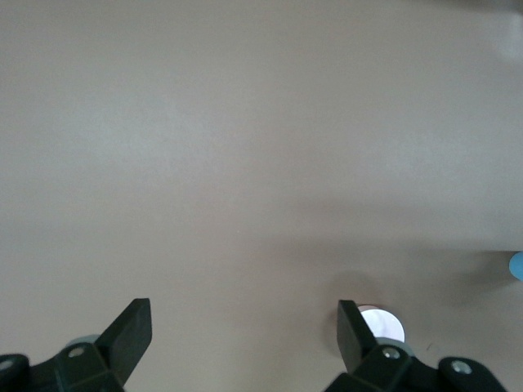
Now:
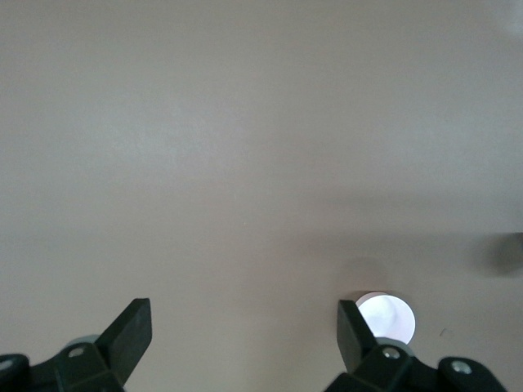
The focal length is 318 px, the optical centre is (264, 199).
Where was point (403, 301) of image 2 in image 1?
[393, 315]
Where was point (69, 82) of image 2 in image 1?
[60, 75]
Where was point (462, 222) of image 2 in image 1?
[452, 238]
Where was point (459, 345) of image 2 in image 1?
hidden
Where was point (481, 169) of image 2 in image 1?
[473, 187]
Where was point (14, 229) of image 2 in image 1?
out of view
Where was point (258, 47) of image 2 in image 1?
[260, 53]
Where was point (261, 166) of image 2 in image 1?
[257, 173]
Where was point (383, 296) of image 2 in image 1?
[373, 309]
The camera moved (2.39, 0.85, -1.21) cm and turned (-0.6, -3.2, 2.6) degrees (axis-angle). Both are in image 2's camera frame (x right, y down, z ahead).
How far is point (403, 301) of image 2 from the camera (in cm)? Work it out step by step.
Same point in image 1: (393, 315)
Lens distortion: small
Without the rotation = (393, 315) rotated by (0.6, 3.2, -2.6) degrees = (419, 308)
Parallax in x = 419 − 403 = 16 px
Pixels from centre = 419 − 264 = 155 px
Depth = (focal length × move right − pixels from centre × move ahead) / parallax = (318 × 2.39 − 155 × (-1.21)) / 16 = (760.02 − (-187.55)) / 16 = 947.57 / 16 = 59.2 cm
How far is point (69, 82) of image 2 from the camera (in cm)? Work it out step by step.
Same point in image 1: (60, 75)
Lens distortion: small
Without the rotation = (60, 75) rotated by (0.6, 3.2, -2.6) degrees = (78, 84)
Parallax in x = 78 − 69 = 9 px, too small to triangulate
Depth by eye ≈ 59.5 cm
